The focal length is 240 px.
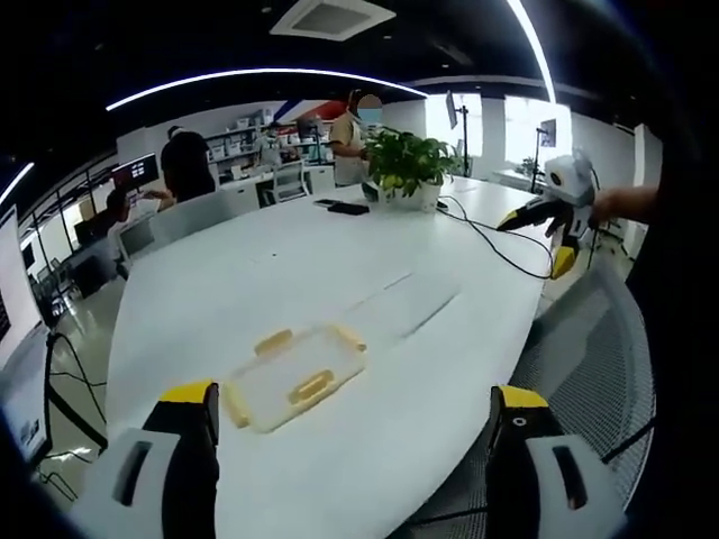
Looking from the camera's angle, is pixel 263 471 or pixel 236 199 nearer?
pixel 263 471

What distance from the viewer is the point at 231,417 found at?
226 millimetres

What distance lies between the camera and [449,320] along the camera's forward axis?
0.36 m

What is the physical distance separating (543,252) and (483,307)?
0.41 m

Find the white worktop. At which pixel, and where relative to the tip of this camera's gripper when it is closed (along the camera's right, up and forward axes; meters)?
(337, 270), offset (-0.040, 0.067, 0.393)

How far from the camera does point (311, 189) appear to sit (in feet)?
10.80

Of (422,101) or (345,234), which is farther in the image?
(422,101)

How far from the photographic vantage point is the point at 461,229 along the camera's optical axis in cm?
70.2

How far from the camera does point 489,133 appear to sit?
4.09 meters

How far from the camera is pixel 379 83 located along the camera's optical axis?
466.1 cm

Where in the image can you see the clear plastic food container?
(294, 376)

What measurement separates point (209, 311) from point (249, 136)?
6.02m

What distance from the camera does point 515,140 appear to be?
3.72 metres

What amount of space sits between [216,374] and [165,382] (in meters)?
0.10

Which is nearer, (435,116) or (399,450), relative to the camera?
(399,450)

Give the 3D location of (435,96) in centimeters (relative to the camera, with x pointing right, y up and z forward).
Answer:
(200.0, 464.2, 451.3)

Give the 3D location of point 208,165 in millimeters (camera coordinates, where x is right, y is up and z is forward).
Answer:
(-1694, 1280, 2106)

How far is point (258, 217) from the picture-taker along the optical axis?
3.152ft

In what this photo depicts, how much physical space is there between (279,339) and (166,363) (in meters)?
0.22
